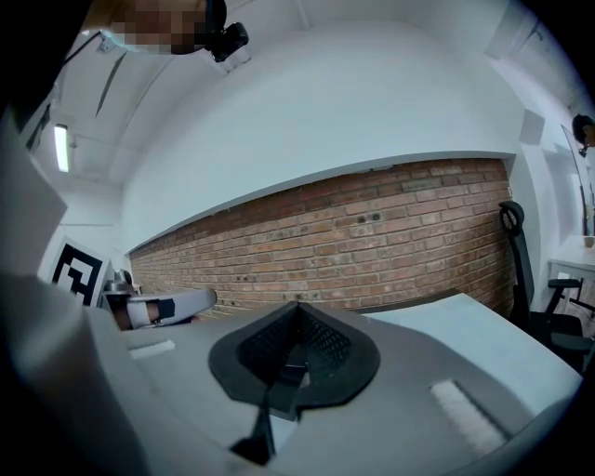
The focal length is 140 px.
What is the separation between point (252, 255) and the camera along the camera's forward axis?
790 millimetres

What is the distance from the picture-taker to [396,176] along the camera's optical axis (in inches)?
22.08

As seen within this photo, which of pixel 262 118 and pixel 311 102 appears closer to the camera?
pixel 311 102

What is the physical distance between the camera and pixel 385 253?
0.583 m

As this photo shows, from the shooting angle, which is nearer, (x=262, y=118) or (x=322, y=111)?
(x=322, y=111)

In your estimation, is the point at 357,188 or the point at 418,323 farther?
the point at 357,188

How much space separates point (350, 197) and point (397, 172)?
0.263m

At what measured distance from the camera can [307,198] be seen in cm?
69.0

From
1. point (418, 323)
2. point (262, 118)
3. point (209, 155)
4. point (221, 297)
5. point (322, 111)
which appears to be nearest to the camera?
point (418, 323)

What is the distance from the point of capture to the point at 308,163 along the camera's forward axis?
0.549 m

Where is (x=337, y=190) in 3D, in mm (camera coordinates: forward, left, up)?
(646, -174, 206)

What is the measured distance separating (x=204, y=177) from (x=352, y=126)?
85.6 centimetres

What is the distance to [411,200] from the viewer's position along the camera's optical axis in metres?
0.544

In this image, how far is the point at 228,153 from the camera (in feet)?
2.226

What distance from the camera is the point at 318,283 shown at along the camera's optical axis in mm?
676

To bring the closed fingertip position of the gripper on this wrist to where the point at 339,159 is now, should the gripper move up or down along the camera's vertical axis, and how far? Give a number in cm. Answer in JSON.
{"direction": "up", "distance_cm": 34.7}

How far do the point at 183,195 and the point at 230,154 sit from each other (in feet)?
1.612

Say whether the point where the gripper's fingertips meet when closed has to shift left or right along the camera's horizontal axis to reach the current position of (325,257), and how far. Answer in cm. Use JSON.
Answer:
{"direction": "right", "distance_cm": 12.9}

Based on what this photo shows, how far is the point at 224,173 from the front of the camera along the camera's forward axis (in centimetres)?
68.5

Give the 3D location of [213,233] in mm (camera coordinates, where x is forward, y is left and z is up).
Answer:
(891, 613, -6)

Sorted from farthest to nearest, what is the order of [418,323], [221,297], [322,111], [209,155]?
[221,297]
[209,155]
[322,111]
[418,323]

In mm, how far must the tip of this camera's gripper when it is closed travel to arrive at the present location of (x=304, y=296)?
654

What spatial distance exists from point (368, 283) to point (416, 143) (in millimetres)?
650

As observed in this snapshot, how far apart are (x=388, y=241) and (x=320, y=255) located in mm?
326

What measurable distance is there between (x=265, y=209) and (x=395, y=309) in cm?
81.9

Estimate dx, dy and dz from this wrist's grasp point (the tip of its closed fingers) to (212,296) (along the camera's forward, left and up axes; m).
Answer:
(0.053, 0.111, -0.031)

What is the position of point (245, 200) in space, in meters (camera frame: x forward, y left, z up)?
(0.717, 0.296, 0.176)
